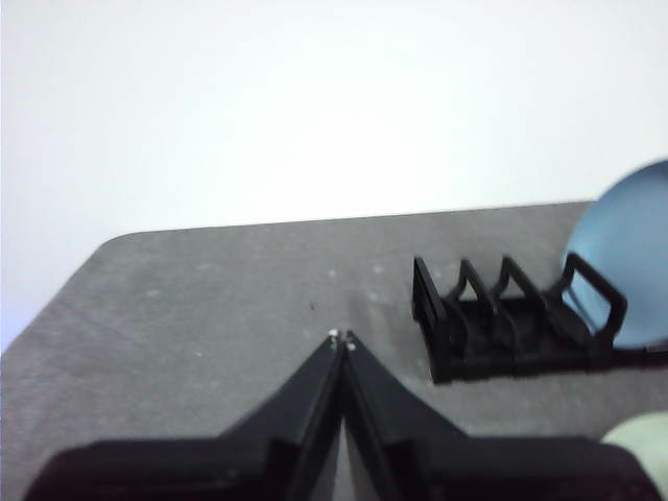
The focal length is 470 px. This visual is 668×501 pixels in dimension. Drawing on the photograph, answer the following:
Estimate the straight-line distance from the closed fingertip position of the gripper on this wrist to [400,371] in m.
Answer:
0.36

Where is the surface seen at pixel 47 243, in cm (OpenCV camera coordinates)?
(-49.8, -1.3, 80.6)

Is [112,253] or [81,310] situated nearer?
[81,310]

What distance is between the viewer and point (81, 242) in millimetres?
813

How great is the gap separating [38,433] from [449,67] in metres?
0.70

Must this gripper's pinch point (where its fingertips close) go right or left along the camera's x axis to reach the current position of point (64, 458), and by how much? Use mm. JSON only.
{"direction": "left", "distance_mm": 32}

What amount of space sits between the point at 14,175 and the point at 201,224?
0.29m

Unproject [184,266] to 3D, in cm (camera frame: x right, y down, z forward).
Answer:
(-23.0, 2.2, 69.2)

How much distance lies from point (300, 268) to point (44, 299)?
1.650ft

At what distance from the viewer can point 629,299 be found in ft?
1.58

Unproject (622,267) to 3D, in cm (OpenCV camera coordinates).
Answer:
(29.8, 1.7, 50.7)

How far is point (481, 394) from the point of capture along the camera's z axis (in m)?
0.44

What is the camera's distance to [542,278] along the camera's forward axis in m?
0.62

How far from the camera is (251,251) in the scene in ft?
2.39

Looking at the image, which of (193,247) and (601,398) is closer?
(601,398)

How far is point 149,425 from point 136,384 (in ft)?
0.20

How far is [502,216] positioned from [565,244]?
12.8 cm

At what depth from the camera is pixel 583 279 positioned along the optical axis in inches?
21.30

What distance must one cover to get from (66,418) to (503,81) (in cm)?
73.1

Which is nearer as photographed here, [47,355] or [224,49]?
[47,355]

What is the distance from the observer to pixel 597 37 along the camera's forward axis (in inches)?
28.64

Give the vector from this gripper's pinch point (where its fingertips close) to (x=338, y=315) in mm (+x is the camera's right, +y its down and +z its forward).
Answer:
(-4, 50, 430)

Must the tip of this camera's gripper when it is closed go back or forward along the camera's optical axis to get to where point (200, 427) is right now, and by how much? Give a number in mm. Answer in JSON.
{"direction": "forward", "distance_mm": 285}

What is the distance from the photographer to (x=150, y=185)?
783 mm

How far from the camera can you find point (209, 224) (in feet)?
2.71

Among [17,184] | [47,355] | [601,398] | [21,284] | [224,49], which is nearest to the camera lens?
[601,398]

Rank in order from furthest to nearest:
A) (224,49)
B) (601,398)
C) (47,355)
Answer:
(224,49) → (47,355) → (601,398)
